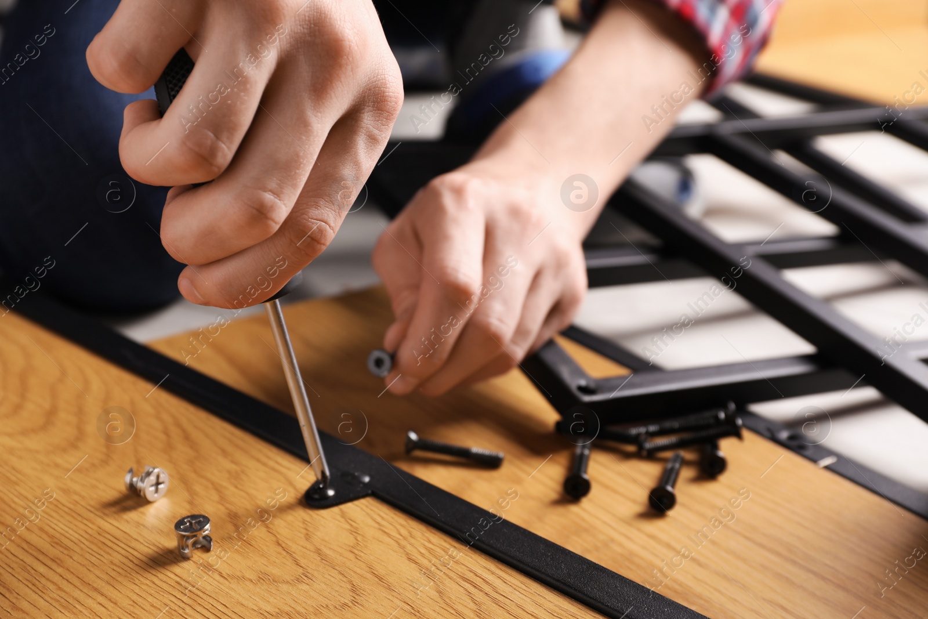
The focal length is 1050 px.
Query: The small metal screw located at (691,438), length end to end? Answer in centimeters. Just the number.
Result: 4.9
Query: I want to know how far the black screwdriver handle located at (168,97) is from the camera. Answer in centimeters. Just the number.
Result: 35.0
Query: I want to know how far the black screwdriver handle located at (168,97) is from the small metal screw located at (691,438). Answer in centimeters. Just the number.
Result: 28.2
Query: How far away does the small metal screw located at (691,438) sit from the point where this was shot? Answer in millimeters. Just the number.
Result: 492
